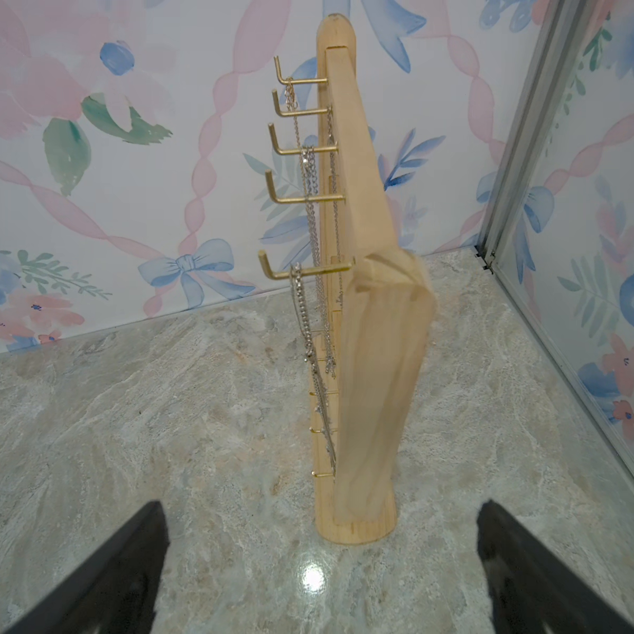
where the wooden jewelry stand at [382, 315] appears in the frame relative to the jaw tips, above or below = above
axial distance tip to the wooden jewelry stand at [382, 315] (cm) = 3
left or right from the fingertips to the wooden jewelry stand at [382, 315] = right
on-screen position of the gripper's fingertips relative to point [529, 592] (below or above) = above
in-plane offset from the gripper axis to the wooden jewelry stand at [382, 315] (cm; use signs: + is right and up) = [2, 4]
